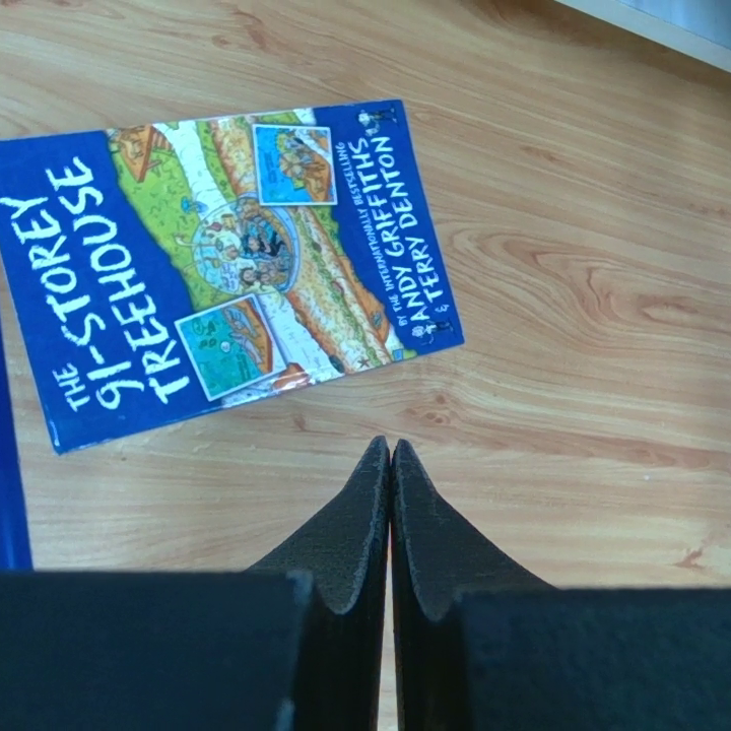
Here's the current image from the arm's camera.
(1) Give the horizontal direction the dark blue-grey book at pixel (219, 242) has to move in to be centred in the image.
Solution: right
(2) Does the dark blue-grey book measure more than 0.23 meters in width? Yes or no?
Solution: no
